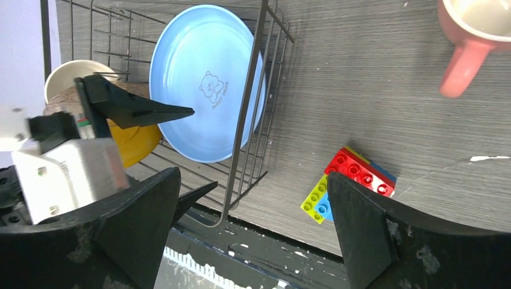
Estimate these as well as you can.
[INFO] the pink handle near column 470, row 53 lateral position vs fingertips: 13.9 cm right
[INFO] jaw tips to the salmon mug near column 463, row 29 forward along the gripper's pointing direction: 7.2 cm
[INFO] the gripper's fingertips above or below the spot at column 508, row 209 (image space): above
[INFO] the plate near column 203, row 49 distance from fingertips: 26.0 cm
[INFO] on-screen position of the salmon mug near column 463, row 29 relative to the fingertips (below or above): above
